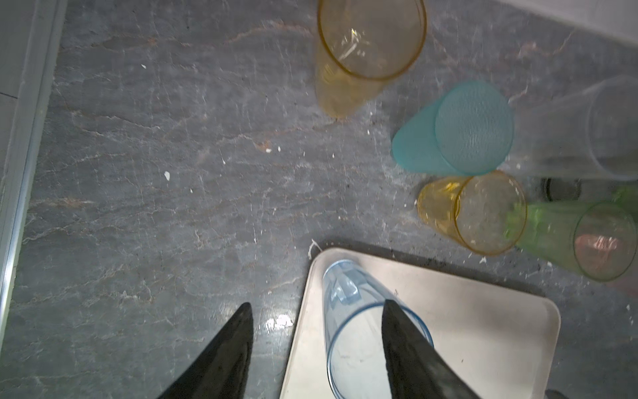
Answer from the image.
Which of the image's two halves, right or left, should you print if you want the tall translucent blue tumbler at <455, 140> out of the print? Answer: left
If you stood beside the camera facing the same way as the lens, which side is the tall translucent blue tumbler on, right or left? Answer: right
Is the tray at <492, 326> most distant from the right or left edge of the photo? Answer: left
